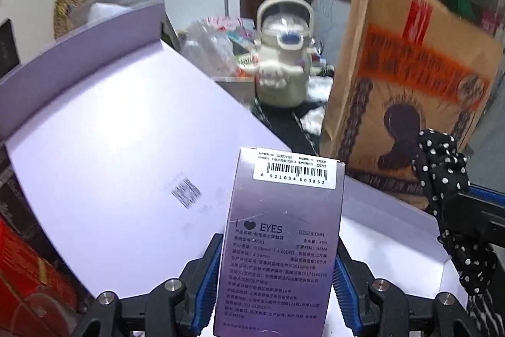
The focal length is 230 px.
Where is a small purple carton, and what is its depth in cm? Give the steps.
Pixel: (281, 245)
Edge pixels: (223, 241), (336, 256)
Span in the image = √((336 - 223)² + (256 - 241)²) = 114 px
True span ≈ 4.9 cm
Distance from the camera = focal length · true span / span in the image = 230 · 4.9 / 114 = 9.9 cm
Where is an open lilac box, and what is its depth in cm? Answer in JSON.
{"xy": [96, 165], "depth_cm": 15.0}
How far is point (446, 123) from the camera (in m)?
0.181
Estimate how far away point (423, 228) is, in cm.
20.4
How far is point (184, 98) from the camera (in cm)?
21.1
